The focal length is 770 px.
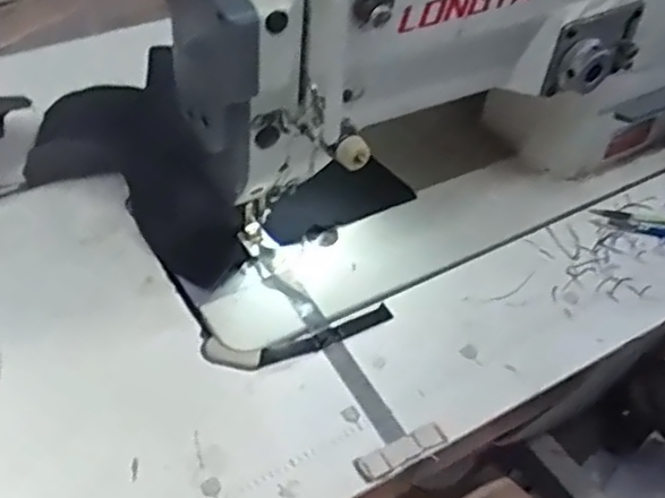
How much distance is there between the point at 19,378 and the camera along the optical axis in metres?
0.495

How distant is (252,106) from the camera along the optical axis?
0.435 meters

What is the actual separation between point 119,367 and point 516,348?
0.269 m

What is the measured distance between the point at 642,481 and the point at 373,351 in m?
0.824

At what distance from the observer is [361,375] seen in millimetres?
515

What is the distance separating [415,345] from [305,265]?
102 millimetres

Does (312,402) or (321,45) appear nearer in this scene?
(321,45)

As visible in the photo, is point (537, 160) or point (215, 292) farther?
point (537, 160)

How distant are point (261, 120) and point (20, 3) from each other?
1.259m

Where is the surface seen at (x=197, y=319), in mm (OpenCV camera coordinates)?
(-93, 49, 535)

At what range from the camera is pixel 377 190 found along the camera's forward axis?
613 millimetres

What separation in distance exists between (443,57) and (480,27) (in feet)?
0.102

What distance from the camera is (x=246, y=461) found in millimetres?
469

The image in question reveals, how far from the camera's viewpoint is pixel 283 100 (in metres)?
0.442

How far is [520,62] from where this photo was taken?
528mm

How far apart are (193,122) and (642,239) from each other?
367mm

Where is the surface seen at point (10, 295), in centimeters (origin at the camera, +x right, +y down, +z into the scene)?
(-22.4, 3.3, 53.6)

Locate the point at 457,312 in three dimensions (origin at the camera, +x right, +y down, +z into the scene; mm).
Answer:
(89, 46, 552)

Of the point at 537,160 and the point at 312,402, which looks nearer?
the point at 312,402

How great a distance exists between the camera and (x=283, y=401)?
499mm

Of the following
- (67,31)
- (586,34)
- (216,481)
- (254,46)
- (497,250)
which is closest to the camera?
(254,46)

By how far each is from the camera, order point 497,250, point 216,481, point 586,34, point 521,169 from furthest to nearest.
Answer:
point 521,169 → point 497,250 → point 586,34 → point 216,481

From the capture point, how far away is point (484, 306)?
0.559 meters
